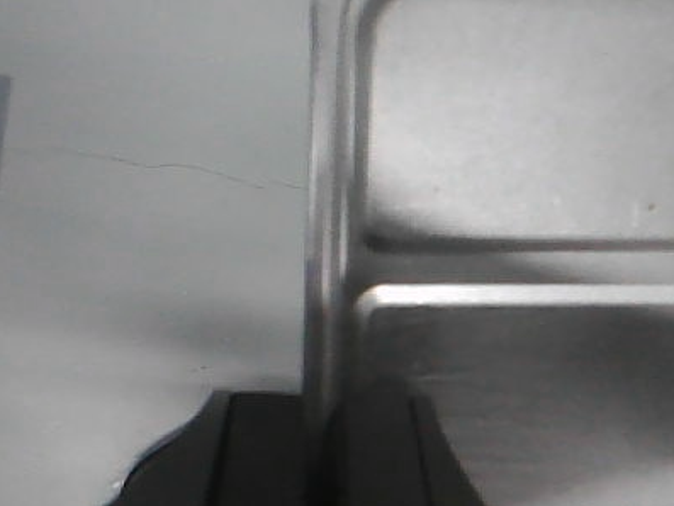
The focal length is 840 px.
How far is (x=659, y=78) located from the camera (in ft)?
0.435

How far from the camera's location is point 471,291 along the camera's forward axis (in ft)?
0.434

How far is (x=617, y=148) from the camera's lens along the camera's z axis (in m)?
0.131

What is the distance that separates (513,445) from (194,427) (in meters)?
0.061

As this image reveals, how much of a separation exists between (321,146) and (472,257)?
29mm

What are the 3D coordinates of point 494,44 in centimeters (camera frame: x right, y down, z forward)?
(2.3, -3.1, 12.5)

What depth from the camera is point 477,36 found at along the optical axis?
126 millimetres

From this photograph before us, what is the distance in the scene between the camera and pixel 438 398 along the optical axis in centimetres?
13.7

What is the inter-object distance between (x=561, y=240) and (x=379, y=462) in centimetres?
5.6

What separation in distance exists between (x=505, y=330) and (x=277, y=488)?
5.6 centimetres

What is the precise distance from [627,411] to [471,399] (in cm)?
2.7

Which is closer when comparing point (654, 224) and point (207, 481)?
point (207, 481)

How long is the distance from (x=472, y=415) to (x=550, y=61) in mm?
57

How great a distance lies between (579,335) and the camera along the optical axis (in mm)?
137

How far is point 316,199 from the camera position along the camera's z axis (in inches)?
4.92

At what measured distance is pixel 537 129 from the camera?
12.7 centimetres

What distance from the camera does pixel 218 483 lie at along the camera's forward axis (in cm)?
9.2

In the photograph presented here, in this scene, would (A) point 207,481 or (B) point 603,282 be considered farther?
(B) point 603,282

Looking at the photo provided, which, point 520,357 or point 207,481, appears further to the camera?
point 520,357

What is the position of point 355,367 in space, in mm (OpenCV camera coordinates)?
(3, 18, 129)

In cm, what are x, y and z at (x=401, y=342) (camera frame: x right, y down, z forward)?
(1.0, 1.4, 13.3)
